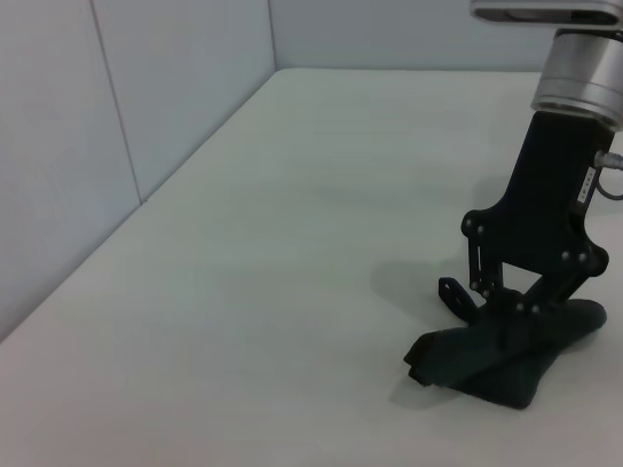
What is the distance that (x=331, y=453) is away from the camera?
0.417 meters

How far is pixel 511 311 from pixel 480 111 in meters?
0.427

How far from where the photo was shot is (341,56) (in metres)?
0.960

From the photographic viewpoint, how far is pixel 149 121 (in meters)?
0.687

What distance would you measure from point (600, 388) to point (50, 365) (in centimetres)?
37.2

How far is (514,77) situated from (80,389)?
26.40 inches

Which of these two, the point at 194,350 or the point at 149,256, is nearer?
the point at 194,350

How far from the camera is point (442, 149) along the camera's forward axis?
2.452 ft

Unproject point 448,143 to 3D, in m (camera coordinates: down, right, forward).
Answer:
(-0.097, 0.147, 0.760)

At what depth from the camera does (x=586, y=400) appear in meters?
0.441

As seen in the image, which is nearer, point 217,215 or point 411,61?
point 217,215

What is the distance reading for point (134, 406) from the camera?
459 millimetres

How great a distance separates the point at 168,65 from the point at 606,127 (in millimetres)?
450

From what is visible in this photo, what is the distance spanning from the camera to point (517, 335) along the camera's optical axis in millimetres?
450

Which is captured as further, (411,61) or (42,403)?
(411,61)

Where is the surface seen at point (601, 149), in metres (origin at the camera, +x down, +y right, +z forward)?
(-0.047, 0.163, 0.403)

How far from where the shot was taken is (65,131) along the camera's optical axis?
0.567 metres
